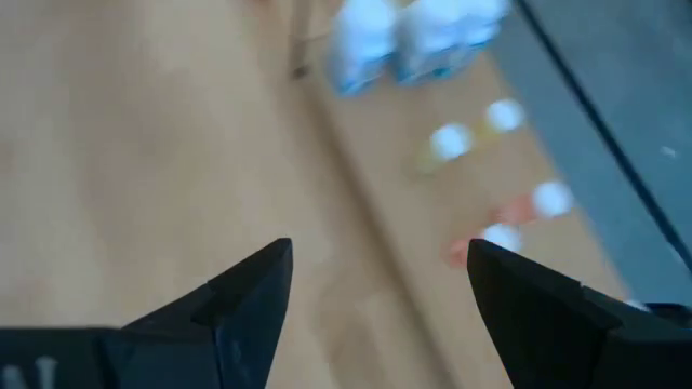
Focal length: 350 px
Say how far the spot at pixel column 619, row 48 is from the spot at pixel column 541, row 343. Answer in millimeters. approximately 2057mm
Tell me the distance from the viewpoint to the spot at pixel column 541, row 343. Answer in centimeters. approximately 7.0cm
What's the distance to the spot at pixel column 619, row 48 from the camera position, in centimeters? approximately 157.2cm
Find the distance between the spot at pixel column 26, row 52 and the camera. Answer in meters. approximately 0.329m
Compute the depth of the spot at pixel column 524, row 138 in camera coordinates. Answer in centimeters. approximately 35.2cm
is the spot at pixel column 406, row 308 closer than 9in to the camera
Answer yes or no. no
